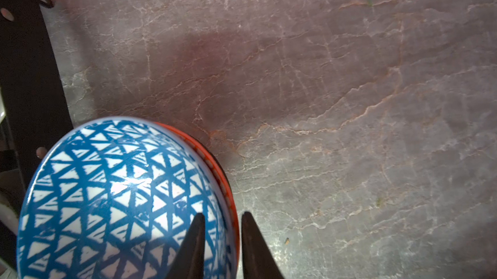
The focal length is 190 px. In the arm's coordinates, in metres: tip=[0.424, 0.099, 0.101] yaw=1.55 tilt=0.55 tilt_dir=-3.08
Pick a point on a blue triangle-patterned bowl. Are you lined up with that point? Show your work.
Blue triangle-patterned bowl: at (112, 200)
Going straight down, the gripper lands at: (218, 225)
Error right in the picture ≈ -0.070 m
Error up in the picture ≈ 0.002 m
Picture right, in the arm's axes = (cos(yaw), sin(yaw)) = (cos(1.55), sin(1.55)) = (0.021, 1.000)
Picture up, in the arm's axes = (-sin(yaw), cos(yaw)) = (-1.000, 0.021)
Move = error right × picture right + error up × picture up = -0.070 × (0.021, 1.000) + 0.002 × (-1.000, 0.021) = (-0.003, -0.070) m
Goal = tip + move = (0.424, 0.099) + (-0.003, -0.070) = (0.421, 0.029) m
Distance to move = √((-0.003)² + (-0.070)²) = 0.070 m
Lined up (within 0.02 m)? 0.070 ≥ 0.02, so no
